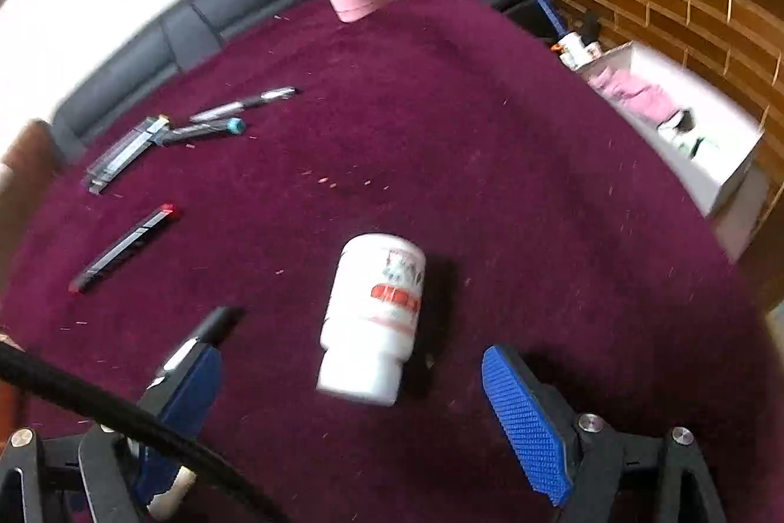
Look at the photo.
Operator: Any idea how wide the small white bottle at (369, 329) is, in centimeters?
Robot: 3.5
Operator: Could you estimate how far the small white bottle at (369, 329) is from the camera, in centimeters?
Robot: 13.3
